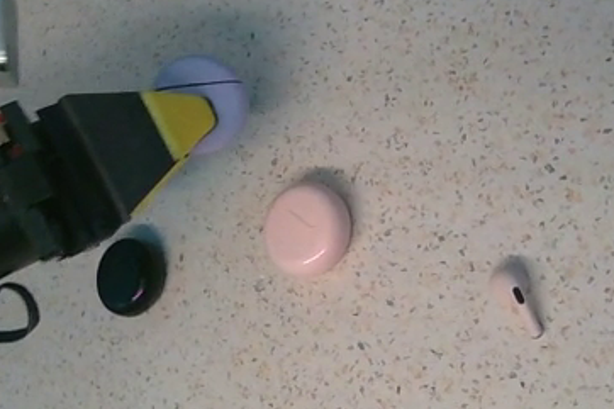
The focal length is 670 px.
Do you know how wide the round pink case at column 307, row 228 is, in mm? roughly 49 mm
Of the two, the black case at column 131, row 277 and the pale pink earbud, which one is farther back? the black case
How far into the scene is the speckled table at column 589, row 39, counting from the camera, in mm? roughly 296 mm
